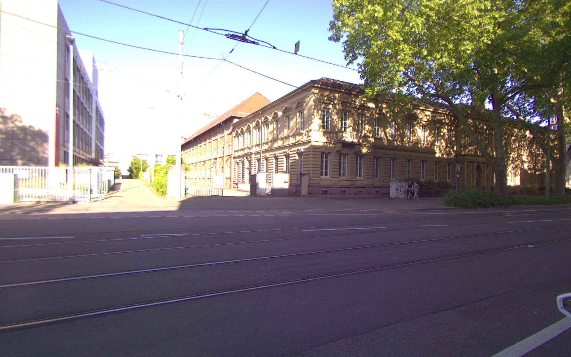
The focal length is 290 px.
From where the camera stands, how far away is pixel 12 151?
33963 millimetres

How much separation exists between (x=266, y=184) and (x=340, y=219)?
1985cm

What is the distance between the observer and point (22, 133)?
3433cm

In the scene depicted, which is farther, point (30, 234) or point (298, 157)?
point (298, 157)

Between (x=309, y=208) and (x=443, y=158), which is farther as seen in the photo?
(x=443, y=158)

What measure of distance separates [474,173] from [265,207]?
116 feet

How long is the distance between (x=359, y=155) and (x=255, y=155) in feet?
48.3

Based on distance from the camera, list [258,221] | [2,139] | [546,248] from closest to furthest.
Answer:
[546,248], [258,221], [2,139]

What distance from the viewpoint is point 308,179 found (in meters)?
27.3

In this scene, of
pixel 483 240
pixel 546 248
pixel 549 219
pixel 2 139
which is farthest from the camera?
pixel 2 139

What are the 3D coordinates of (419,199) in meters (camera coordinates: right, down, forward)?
(10.96, 1.53, 24.29)

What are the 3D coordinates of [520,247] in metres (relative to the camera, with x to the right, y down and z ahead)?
(5.59, 1.55, 7.02)

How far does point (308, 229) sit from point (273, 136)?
2633 cm

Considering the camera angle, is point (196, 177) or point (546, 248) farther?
point (196, 177)

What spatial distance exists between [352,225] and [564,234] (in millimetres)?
6400

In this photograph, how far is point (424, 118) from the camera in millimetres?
35097

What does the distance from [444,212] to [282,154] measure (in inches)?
770

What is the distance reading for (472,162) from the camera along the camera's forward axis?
38.6 meters

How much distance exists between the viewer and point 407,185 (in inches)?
1077

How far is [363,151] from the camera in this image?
30308mm

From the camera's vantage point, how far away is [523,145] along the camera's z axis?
152 ft

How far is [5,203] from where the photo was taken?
1469 centimetres

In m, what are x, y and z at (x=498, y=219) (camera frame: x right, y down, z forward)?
(9.00, 1.60, 12.51)
